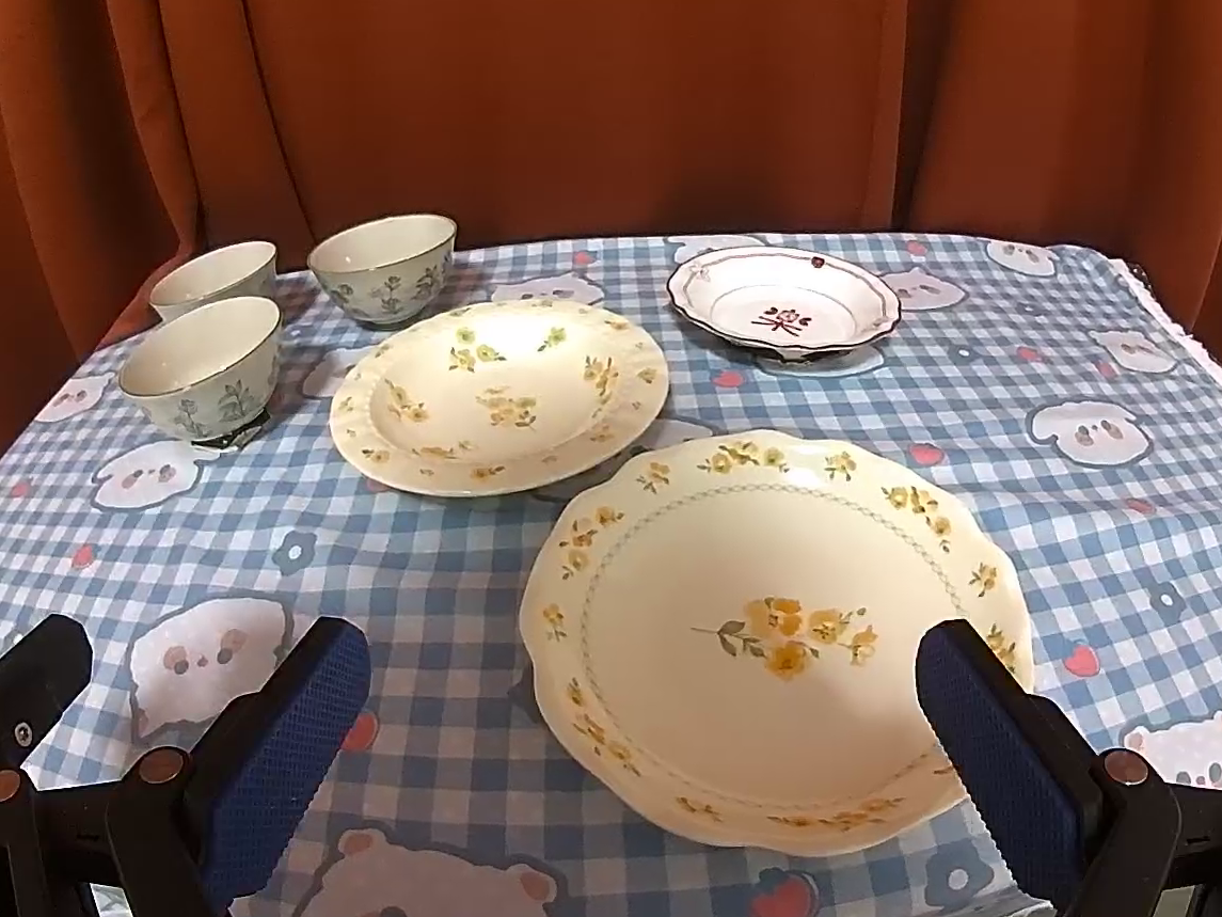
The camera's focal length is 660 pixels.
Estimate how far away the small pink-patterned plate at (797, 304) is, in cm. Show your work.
Actual size ≈ 17.6 cm
Edge pixels: (669, 281), (896, 325)
Size in pixels = √((896 - 669)² + (325 - 281)²) = 231 px
Distance from the camera = focal length × actual size / size in pixels = 660 × 17.6 / 231 = 50.3 cm
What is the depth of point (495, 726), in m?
0.251
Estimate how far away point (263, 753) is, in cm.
6.9
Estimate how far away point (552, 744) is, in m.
0.245
